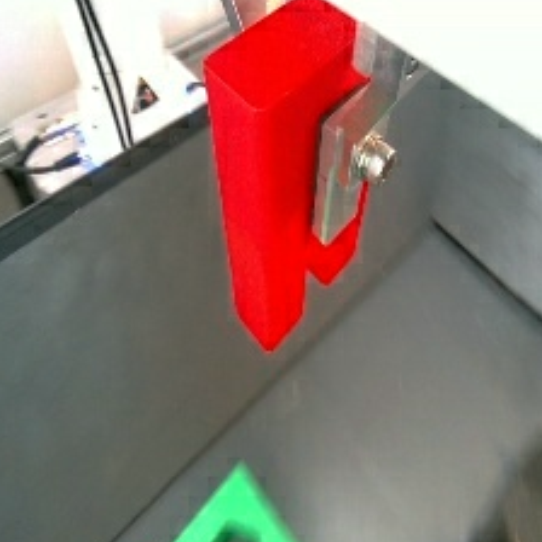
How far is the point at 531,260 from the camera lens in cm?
44.4

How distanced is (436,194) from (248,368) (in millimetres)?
315

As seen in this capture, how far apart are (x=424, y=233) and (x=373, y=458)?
0.248 metres

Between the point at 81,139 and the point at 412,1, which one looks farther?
the point at 81,139

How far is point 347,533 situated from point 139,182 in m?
0.305

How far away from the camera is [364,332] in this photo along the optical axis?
444 mm

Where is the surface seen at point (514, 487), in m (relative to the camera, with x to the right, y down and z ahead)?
(0.231, 0.155, 0.353)

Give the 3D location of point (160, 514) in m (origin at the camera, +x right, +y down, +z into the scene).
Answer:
(-0.104, 0.173, 0.359)

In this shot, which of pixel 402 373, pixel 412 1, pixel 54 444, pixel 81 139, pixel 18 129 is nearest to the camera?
pixel 412 1

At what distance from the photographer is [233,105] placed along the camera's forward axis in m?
0.109

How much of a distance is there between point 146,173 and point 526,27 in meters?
0.324

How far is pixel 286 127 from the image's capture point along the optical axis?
4.38 inches

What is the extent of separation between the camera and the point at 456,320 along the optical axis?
448 millimetres

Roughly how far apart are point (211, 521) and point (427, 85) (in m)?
0.454

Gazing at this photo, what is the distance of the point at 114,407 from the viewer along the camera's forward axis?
339 millimetres

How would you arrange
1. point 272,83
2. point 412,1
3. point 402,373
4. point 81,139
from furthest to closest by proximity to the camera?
point 81,139 > point 402,373 > point 272,83 > point 412,1

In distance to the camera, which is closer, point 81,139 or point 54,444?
point 54,444

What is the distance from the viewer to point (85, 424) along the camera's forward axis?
1.079 feet

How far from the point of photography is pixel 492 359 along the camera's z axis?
42.2 cm

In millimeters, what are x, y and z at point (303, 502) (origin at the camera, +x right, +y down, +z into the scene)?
(31, 165, 360)

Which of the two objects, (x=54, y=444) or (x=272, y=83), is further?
(x=54, y=444)

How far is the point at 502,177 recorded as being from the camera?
46.0cm

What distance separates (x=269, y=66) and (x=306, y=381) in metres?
0.339
